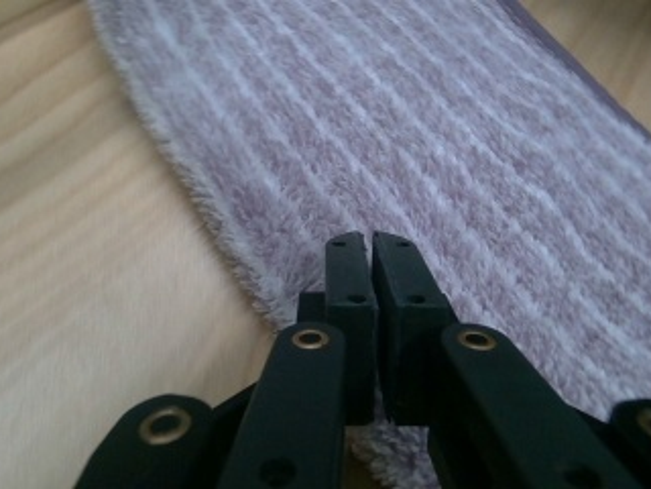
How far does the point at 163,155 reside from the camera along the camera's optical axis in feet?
0.382

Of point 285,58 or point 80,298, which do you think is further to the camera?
point 285,58

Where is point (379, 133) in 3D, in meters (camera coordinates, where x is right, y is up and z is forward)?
(0.017, 0.034, 0.136)

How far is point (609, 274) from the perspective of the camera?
0.425ft

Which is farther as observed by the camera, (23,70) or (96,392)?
(23,70)

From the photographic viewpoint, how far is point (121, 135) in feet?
0.420

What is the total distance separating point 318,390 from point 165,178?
0.082 metres

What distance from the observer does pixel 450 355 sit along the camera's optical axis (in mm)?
63

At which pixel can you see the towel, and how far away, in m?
[460, 153], 0.143 m

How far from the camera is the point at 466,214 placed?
131mm

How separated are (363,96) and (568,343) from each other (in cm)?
9.4

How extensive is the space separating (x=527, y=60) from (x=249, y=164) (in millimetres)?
132

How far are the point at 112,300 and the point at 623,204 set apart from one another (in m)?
0.159

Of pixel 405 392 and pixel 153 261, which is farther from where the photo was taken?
pixel 153 261

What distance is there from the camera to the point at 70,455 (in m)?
0.091

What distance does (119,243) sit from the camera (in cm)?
11.5

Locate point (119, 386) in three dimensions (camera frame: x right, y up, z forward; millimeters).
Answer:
(-46, -32, 98)

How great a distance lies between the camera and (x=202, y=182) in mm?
108
